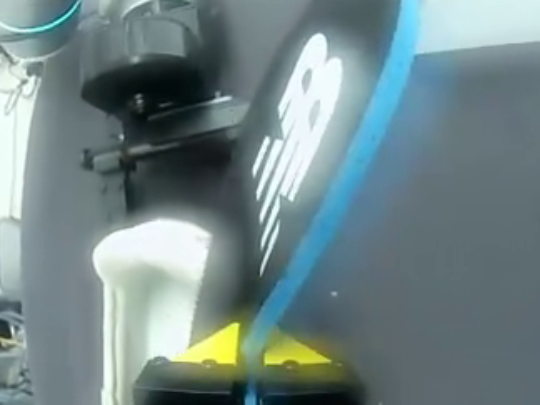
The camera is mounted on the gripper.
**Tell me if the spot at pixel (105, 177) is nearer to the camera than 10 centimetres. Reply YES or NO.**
NO

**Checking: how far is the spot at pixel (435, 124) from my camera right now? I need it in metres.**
0.260 metres

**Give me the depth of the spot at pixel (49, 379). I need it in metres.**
0.228 metres

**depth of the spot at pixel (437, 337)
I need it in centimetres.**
21.3 centimetres

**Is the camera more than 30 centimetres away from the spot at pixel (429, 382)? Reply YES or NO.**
NO

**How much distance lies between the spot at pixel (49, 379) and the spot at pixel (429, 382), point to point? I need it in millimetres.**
299 millimetres

